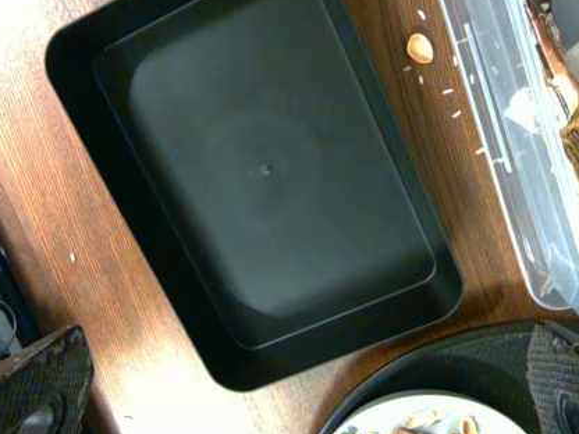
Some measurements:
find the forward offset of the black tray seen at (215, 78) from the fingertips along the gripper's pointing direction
Around 0.245 metres to go.
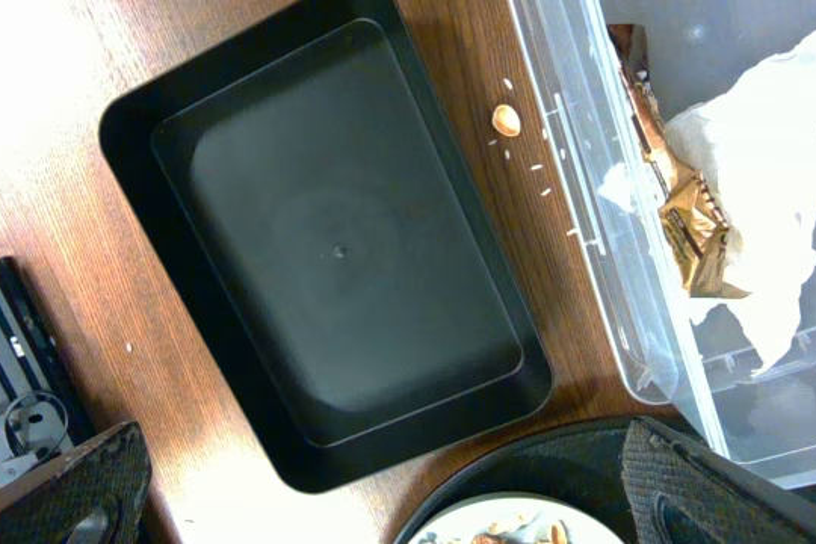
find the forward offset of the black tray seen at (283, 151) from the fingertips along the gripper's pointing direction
Around 0.245 metres to go.
